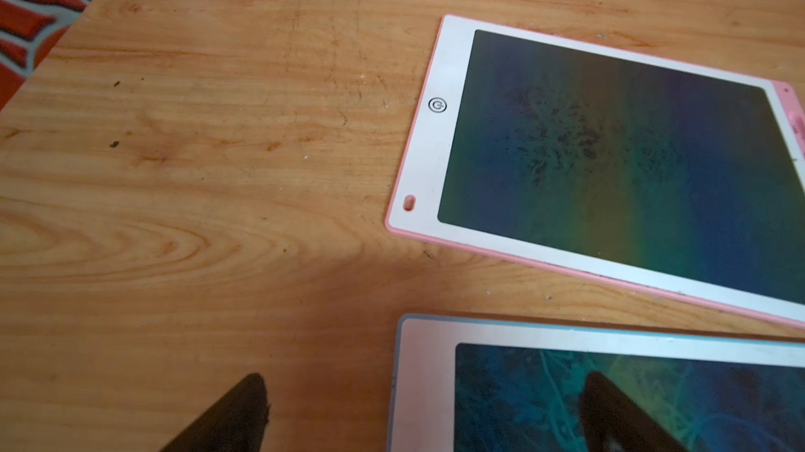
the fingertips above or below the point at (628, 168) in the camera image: below
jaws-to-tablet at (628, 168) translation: right by 14 cm, up by 2 cm, forward by 13 cm
